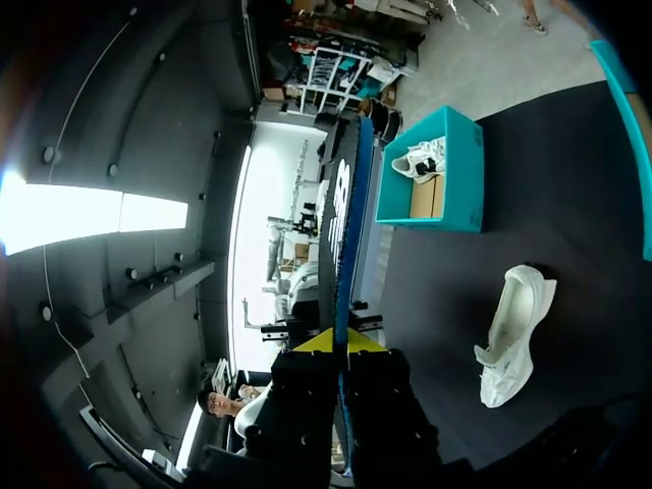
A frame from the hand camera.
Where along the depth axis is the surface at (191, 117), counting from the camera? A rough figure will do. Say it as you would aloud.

Two hundred fifty-four centimetres

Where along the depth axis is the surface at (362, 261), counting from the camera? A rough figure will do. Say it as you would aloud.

One hundred twenty-seven centimetres

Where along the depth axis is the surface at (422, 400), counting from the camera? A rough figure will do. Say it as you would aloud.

Fifty-two centimetres

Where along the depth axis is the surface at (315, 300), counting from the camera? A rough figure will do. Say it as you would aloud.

Twenty-four centimetres

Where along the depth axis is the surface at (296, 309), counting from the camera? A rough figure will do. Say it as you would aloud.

Twenty-three centimetres

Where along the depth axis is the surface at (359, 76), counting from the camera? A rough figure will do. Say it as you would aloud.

Two hundred seventy-six centimetres

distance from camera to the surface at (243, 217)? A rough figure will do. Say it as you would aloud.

Four hundred forty-three centimetres

